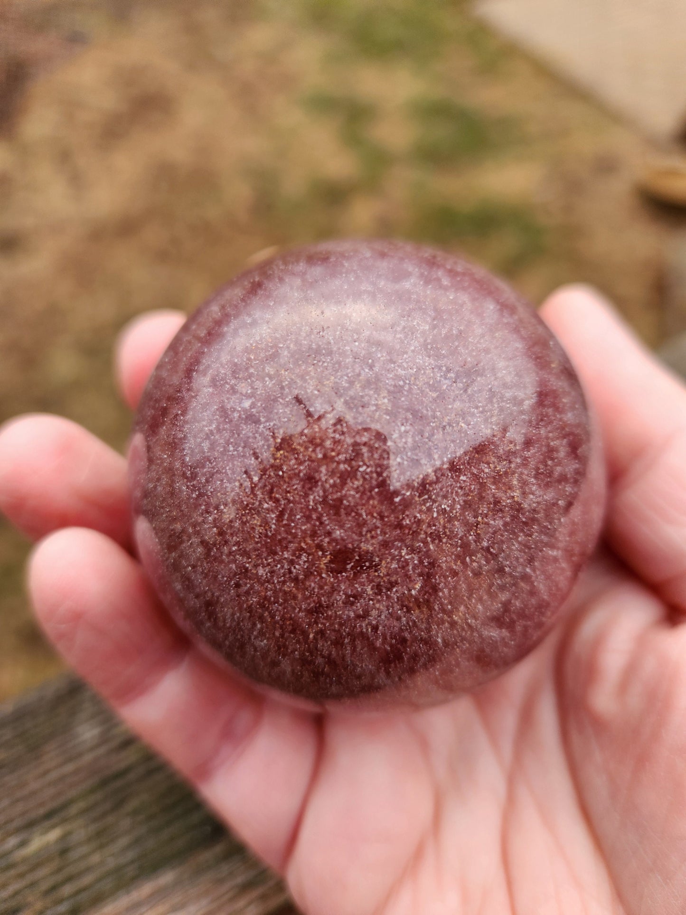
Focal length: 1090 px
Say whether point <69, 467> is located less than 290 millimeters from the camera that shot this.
yes

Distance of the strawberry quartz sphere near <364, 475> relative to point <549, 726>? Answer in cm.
6.0

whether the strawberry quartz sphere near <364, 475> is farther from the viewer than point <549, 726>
no

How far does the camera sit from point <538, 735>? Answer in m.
0.173

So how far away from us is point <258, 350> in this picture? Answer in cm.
14.9

